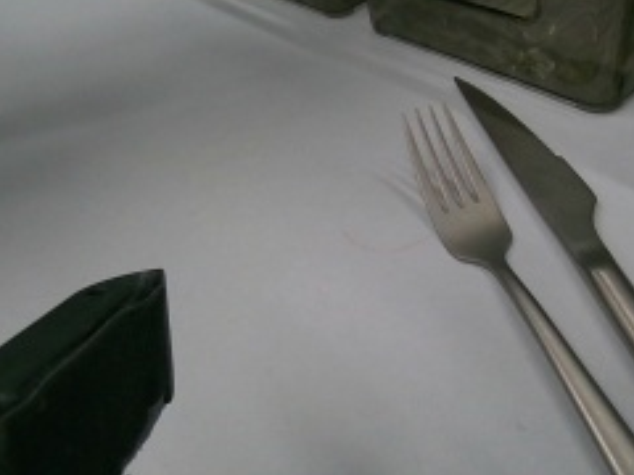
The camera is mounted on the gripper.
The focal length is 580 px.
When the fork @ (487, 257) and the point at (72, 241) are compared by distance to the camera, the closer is the fork @ (487, 257).
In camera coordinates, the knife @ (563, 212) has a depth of 184 millimeters.
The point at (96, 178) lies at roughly 280 millimeters from the camera.
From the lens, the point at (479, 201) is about 201 millimeters away.
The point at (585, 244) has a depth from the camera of 172 millimeters.
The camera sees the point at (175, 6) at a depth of 410 millimeters.
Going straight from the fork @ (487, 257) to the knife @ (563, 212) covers 31 millimeters.
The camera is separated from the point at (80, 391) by 68 millimeters.
